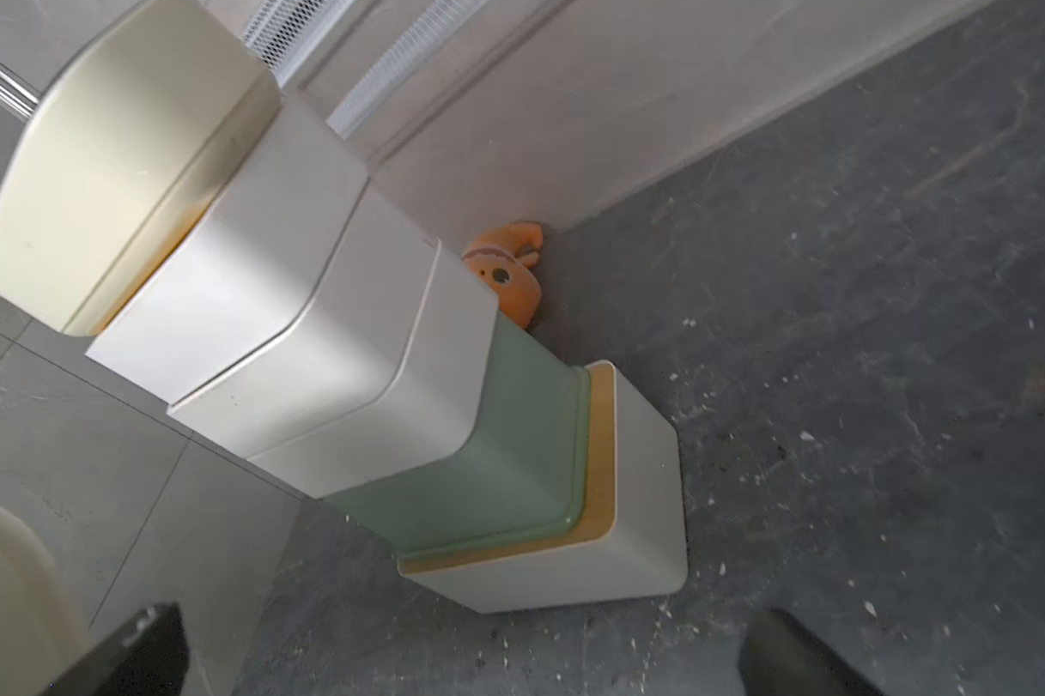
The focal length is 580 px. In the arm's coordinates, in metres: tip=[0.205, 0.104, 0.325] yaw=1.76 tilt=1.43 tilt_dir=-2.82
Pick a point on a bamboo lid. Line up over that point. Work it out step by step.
Bamboo lid: pixel (602, 455)
Going straight down, the gripper lands: below the picture
Offset right in the picture ≈ -0.080 m
Offset up in the picture ≈ 0.206 m
Picture right, in the arm's axes = (cos(yaw), sin(yaw)) = (cos(1.76), sin(1.76)) = (-0.188, 0.982)
Picture up, in the arm's axes = (-sin(yaw), cos(yaw)) = (-0.982, -0.188)
Move = offset right · picture right + offset up · picture up = -0.080 · (-0.188, 0.982) + 0.206 · (-0.982, -0.188) = (-0.187, -0.117) m
New position = tip + move = (0.205, 0.104) + (-0.187, -0.117) = (0.018, -0.013) m
Distance to move = √((-0.187)² + (-0.117)²) = 0.221 m
Lined up already (within 0.02 m)? 0.221 ≥ 0.02, so no
